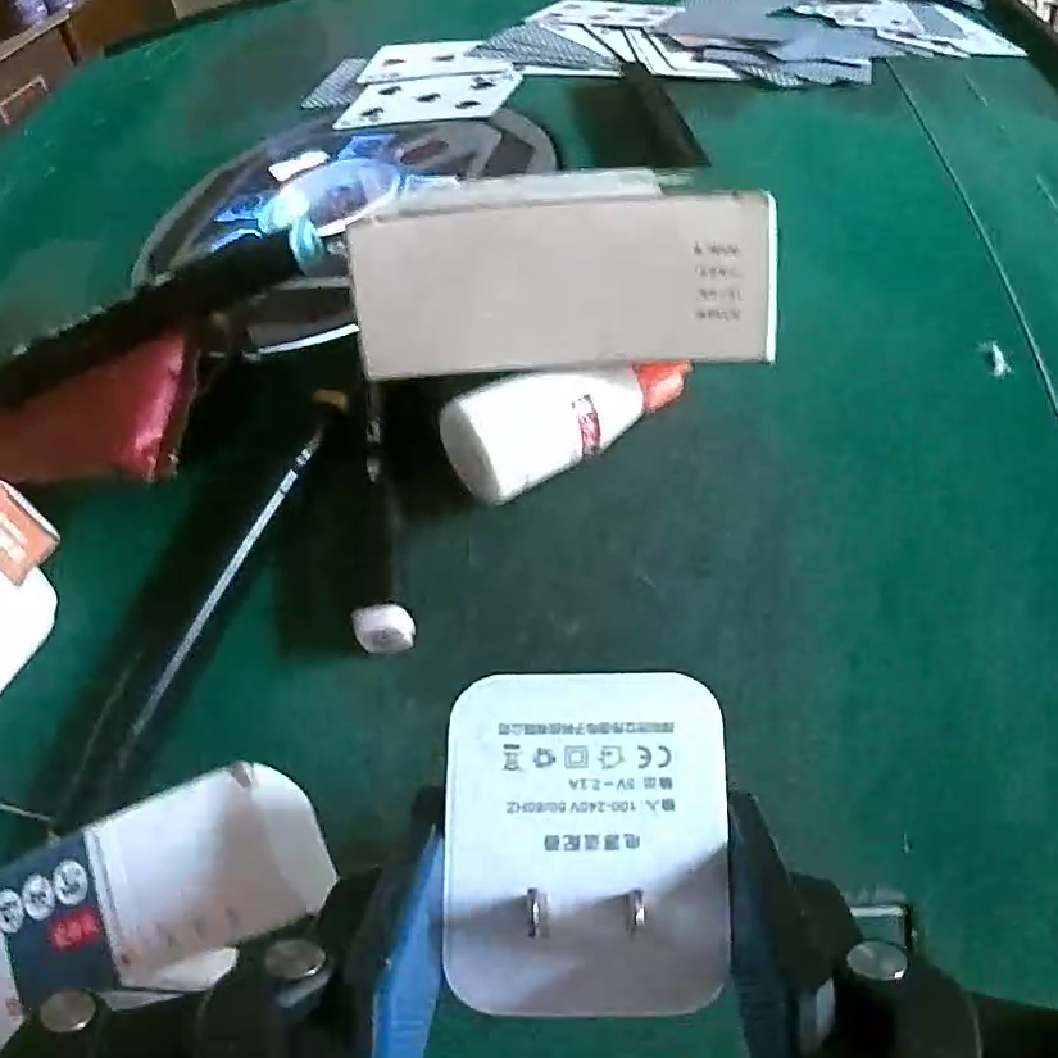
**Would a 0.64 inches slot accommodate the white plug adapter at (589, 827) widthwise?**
No

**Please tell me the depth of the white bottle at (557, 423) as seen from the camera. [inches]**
7.4 inches

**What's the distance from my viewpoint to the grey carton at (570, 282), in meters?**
0.173 meters

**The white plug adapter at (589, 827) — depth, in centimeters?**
10.6 centimeters

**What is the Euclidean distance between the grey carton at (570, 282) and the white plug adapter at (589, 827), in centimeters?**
12.5 centimeters

